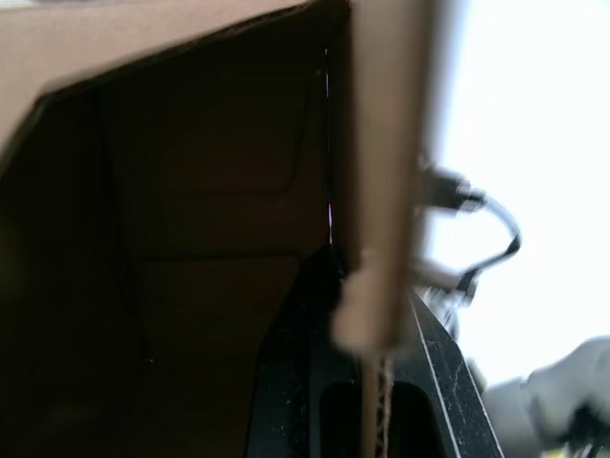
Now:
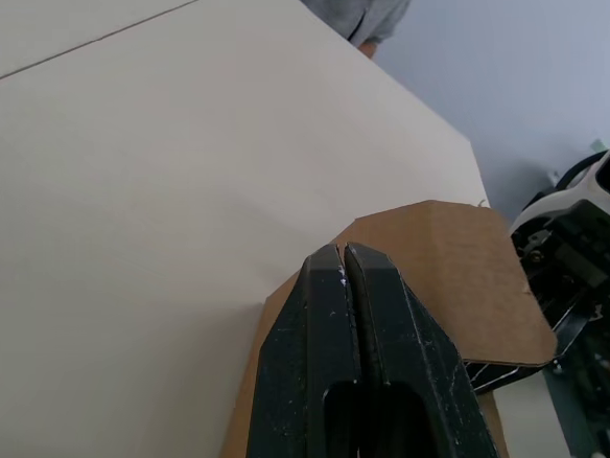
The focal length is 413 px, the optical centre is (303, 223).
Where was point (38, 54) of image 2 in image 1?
out of view
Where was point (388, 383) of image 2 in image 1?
on the gripper
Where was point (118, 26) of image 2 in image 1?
out of view
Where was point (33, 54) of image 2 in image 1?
out of view
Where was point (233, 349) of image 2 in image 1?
out of view
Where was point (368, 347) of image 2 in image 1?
on the gripper
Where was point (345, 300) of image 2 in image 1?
on the gripper
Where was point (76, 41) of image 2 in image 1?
out of view
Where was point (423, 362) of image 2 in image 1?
on the gripper
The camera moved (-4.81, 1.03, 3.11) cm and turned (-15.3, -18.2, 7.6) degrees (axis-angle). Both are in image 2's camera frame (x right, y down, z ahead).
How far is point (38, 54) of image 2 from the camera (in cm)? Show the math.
In image 1: out of view, so can't triangulate
Estimated depth ≈ 21.0 cm
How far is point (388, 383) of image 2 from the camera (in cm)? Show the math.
In image 1: it moves with the camera, so can't triangulate
Estimated depth ≈ 5.6 cm
